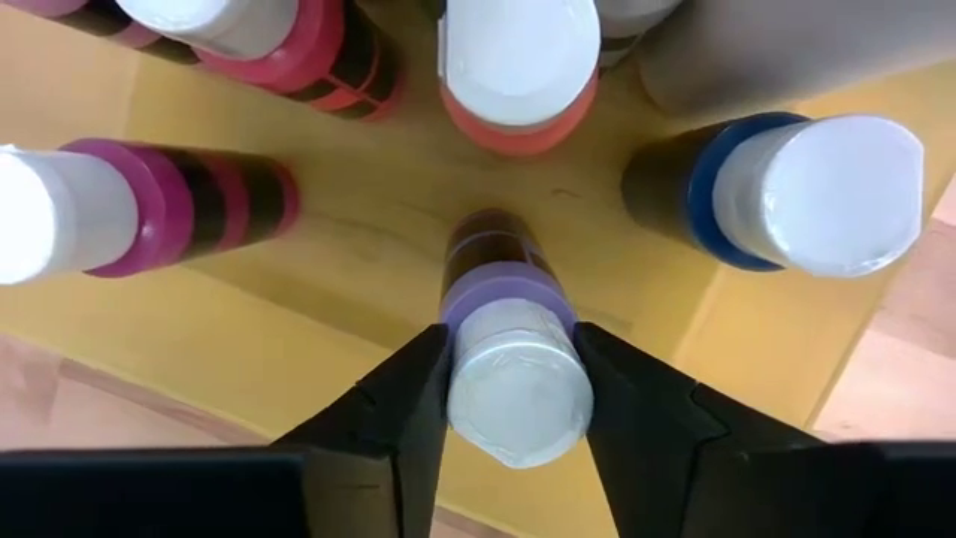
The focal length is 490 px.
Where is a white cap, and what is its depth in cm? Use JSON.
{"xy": [817, 189], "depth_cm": 7.7}
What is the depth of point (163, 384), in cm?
21.0
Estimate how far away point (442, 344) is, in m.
0.094
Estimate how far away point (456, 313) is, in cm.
10.8
